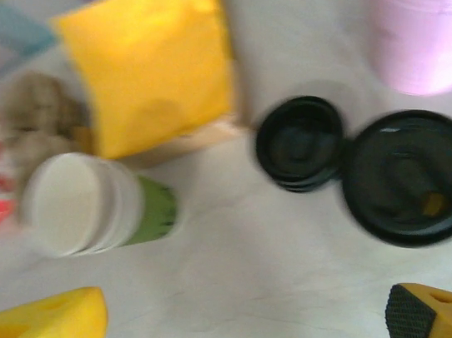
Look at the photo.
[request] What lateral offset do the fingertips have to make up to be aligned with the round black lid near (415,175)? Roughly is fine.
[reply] 102 mm to the right
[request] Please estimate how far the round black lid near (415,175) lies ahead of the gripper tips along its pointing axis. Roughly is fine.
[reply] 110 mm
